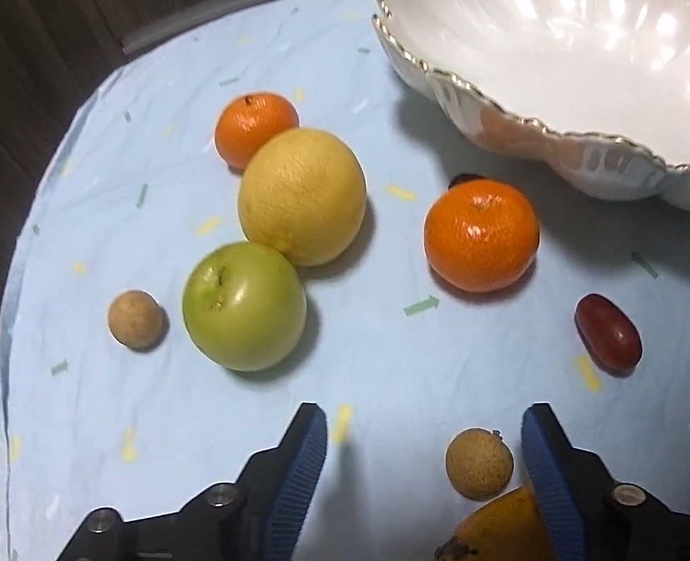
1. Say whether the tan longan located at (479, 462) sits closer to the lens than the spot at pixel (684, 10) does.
yep
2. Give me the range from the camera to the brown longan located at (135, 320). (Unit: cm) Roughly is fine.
18
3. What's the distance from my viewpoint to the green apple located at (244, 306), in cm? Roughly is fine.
15
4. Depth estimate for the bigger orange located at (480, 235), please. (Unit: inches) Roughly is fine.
6
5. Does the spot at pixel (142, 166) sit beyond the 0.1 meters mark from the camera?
yep
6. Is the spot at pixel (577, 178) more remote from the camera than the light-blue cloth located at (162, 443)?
nope
